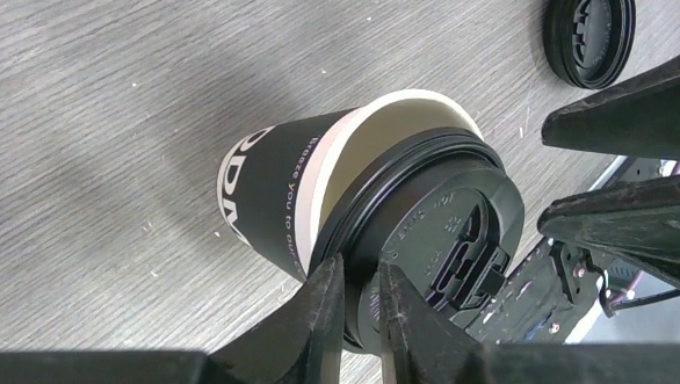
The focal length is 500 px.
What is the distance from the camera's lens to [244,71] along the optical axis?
252mm

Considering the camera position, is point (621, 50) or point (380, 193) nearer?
point (380, 193)

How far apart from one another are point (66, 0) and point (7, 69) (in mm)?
36

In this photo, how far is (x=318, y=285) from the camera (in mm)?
119

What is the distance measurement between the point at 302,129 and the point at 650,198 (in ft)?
0.382

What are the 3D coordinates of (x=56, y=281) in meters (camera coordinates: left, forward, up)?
(0.118, 0.213, -0.037)

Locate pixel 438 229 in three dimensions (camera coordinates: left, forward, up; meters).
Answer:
(-0.032, 0.160, -0.012)

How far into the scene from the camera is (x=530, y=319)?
1.366 feet

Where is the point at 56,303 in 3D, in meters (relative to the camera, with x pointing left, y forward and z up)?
(0.119, 0.214, -0.047)

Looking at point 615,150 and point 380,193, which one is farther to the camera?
point 615,150

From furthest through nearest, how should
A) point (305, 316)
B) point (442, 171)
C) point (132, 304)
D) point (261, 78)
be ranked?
1. point (261, 78)
2. point (132, 304)
3. point (442, 171)
4. point (305, 316)

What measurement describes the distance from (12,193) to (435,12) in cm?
25.3

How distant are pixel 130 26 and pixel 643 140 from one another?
0.208 meters

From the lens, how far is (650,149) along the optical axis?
169 millimetres

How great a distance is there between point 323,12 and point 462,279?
0.553ft

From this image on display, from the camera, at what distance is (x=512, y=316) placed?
402 mm

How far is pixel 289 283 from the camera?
0.915 ft

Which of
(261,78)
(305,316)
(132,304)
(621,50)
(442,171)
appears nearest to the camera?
(305,316)

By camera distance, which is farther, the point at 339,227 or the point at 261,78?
the point at 261,78

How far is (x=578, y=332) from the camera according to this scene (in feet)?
1.529

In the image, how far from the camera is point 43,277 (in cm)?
21.0

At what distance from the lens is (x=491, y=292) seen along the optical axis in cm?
18.7

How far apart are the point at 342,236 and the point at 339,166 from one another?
0.022 m
